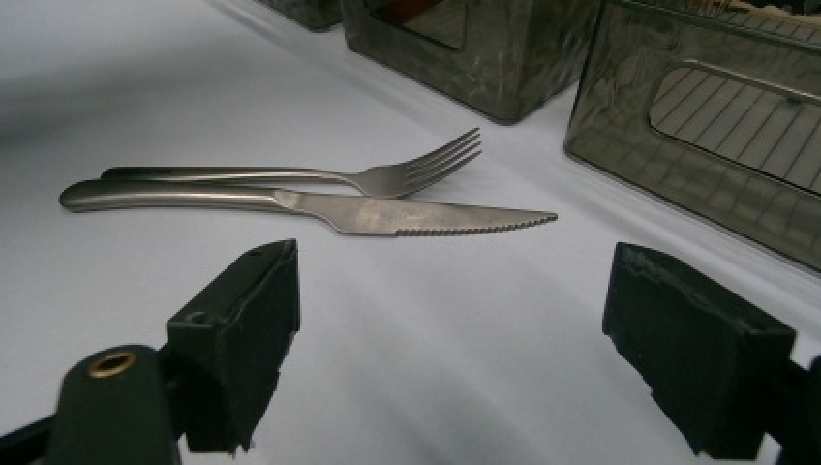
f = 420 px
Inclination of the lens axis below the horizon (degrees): 48
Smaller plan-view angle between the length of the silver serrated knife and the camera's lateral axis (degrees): 7
